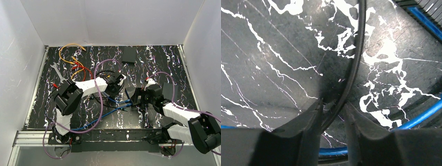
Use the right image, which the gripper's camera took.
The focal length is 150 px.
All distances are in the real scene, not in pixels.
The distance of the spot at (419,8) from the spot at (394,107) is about 0.093 m.
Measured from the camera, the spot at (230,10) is 0.119 m away.
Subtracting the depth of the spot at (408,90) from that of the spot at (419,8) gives -0.051 m.
